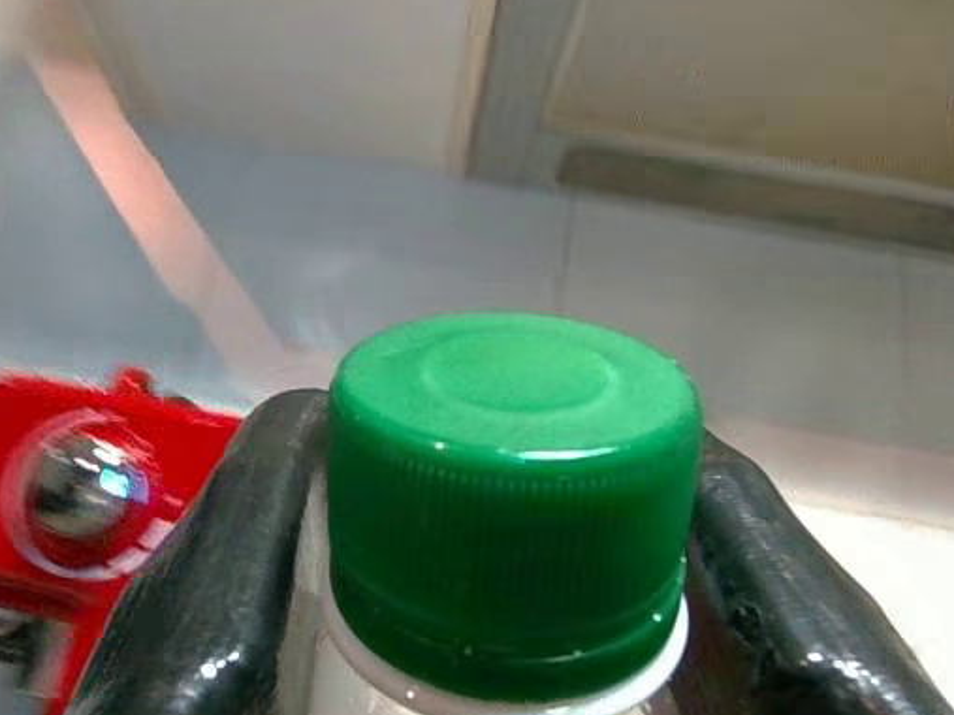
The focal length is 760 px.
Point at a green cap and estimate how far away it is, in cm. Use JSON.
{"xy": [514, 450], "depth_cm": 5.5}
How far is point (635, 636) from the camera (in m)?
0.06
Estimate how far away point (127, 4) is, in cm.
54.7
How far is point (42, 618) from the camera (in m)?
0.31
